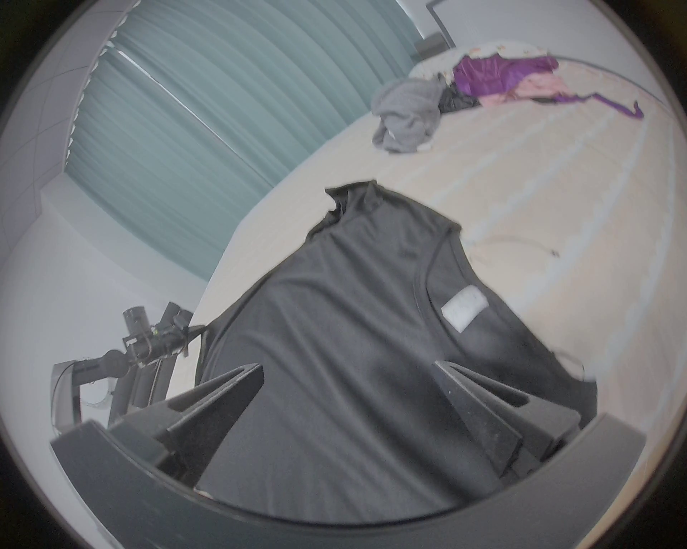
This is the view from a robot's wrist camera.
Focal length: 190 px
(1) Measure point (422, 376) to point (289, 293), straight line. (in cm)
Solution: 22.7 centimetres
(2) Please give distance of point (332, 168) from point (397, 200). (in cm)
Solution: 40.6 centimetres
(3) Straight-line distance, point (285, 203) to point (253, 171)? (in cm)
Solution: 105.3 centimetres
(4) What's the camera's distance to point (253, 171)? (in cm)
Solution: 133.2 centimetres
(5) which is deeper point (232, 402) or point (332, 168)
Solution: Point (332, 168)
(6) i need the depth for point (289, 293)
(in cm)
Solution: 28.9 centimetres
